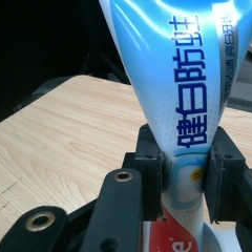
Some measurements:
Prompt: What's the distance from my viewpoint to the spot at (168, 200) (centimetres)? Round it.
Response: 9 centimetres

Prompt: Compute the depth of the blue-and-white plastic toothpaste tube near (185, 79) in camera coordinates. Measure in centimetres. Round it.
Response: 7 centimetres

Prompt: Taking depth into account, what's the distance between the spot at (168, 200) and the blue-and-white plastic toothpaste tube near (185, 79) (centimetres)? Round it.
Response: 5 centimetres

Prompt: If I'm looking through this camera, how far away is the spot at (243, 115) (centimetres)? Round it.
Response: 35 centimetres

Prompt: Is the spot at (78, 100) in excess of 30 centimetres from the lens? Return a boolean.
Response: True

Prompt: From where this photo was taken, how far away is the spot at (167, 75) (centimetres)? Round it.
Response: 7 centimetres

